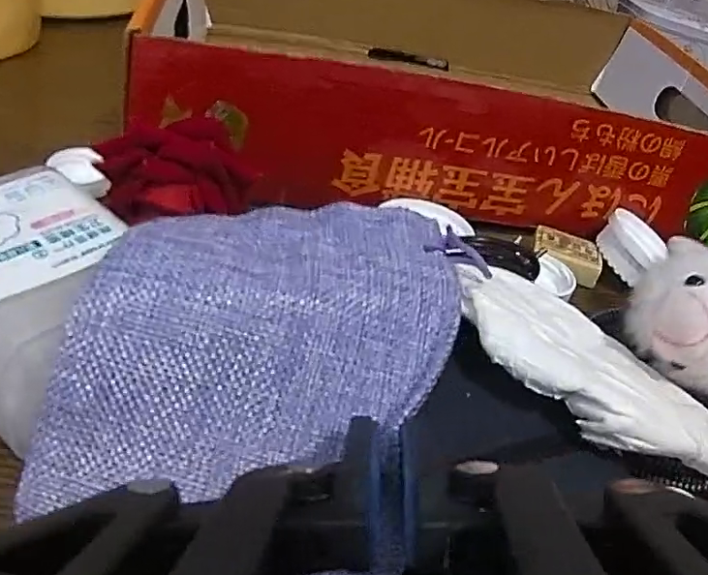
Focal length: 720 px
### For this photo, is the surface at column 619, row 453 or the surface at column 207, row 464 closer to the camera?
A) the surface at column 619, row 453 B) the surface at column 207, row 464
B)

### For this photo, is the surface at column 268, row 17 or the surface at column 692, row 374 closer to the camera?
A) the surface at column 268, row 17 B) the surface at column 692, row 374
B)

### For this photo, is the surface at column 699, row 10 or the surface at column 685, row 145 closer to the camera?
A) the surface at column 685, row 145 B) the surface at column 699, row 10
A)

